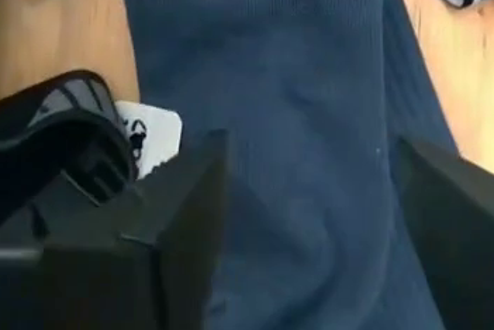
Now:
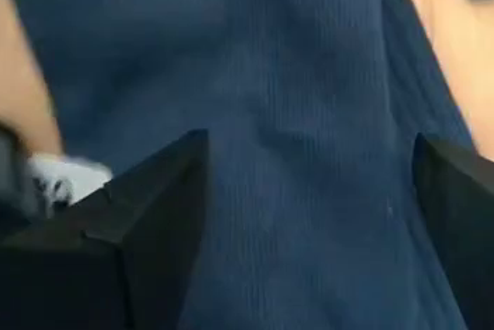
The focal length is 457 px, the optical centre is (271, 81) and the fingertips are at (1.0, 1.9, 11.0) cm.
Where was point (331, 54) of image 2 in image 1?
[343, 42]
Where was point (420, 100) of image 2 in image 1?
[406, 80]
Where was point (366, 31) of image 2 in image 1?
[370, 27]
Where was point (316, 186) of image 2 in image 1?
[325, 136]
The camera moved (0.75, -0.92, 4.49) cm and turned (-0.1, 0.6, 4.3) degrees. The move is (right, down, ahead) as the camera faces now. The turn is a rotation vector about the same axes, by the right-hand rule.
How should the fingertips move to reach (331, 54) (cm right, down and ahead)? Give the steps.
Match in image 1: (343, 42)
Lens distortion: small
Without the rotation = (343, 42) rotated by (0.1, -0.6, -4.3) degrees = (335, 36)
Shift in y = 36 - 54 = -18 px
Pixels from centre = 36 - 81 = -45 px
Depth = (focal length × move down - pixels from centre × move ahead) / shift = (457 × (-0.92) - (-45) × 4.49) / (-18) = (-420.44 - (-202.05)) / (-18) = -218.39 / (-18) = 12.1 cm
Right of the camera = (x - centre x) × depth / focal length = (331 - 271) × 12.1 / 457 = 1.6 cm
Down from the camera = (y - centre y) × depth / focal length = (54 - 81) × 12.1 / 457 = -0.7 cm
Offset = (right, down, depth) - fingertips = (1.6, -0.7, 12.1) - (1.0, 1.9, 11.0) = (0.6, -2.6, 1.1) cm
Would the fingertips close on that exact spot? no
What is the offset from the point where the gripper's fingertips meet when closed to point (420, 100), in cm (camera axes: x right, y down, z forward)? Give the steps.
Match in image 1: (406, 80)
Lens distortion: small
Without the rotation = (406, 80) rotated by (0.1, -0.6, -4.3) degrees = (400, 69)
Shift in y = 69 - 100 = -31 px
Pixels from centre = 69 - 81 = -12 px
Depth = (focal length × move down - pixels from centre × move ahead) / shift = (457 × (-0.92) - (-12) × 4.49) / (-31) = (-420.44 - (-53.88)) / (-31) = -366.56 / (-31) = 11.8 cm
Right of the camera = (x - centre x) × depth / focal length = (420 - 271) × 11.8 / 457 = 3.8 cm
Down from the camera = (y - centre y) × depth / focal length = (100 - 81) × 11.8 / 457 = 0.5 cm
Offset = (right, down, depth) - fingertips = (3.8, 0.5, 11.8) - (1.0, 1.9, 11.0) = (2.8, -1.4, 0.8) cm
Would the fingertips close on that exact spot? maybe
